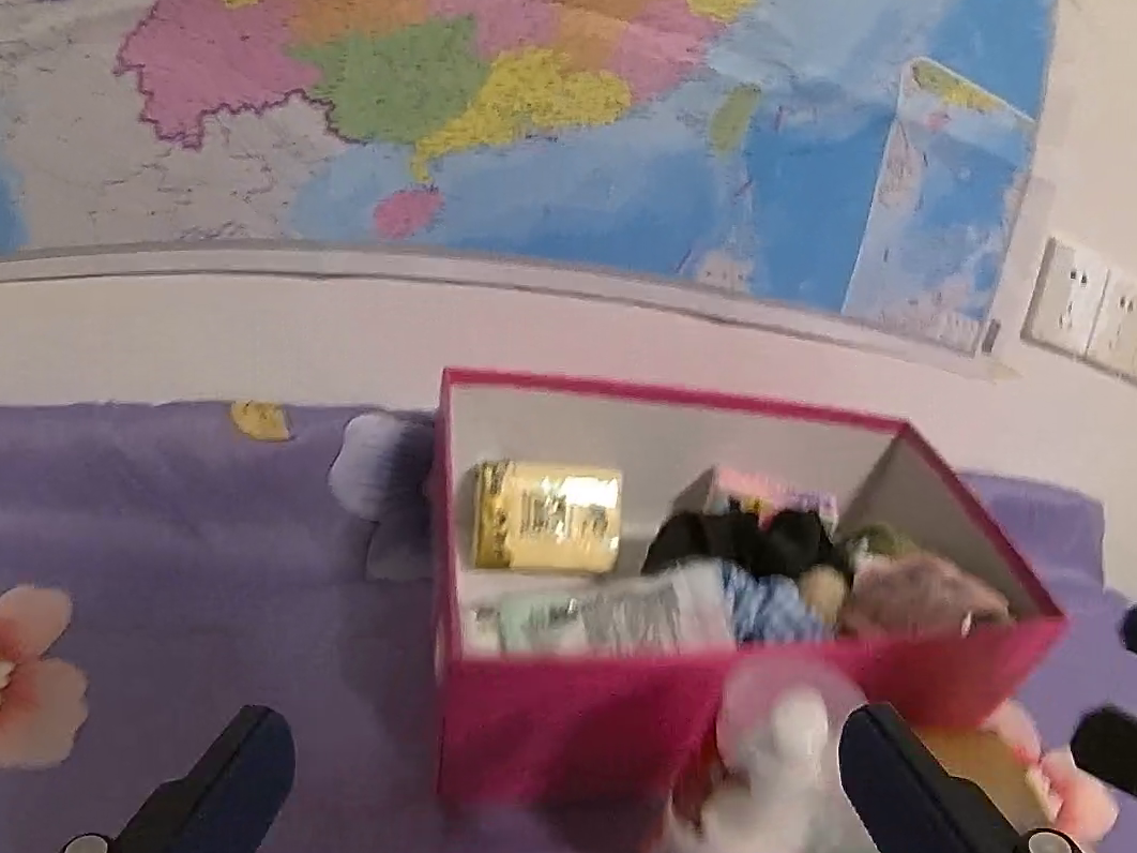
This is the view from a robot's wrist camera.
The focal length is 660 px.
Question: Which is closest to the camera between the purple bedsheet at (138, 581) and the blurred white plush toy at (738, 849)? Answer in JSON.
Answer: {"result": "blurred white plush toy"}

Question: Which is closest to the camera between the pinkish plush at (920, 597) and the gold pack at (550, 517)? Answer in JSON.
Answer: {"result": "pinkish plush"}

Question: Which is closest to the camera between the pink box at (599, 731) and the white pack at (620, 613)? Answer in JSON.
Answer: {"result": "pink box"}

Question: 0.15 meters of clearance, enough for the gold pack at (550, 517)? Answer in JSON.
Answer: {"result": true}

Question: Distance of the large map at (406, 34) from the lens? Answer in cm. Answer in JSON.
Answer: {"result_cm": 26.3}

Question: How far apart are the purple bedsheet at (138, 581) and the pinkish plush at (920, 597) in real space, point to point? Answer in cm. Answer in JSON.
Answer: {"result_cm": 40.8}

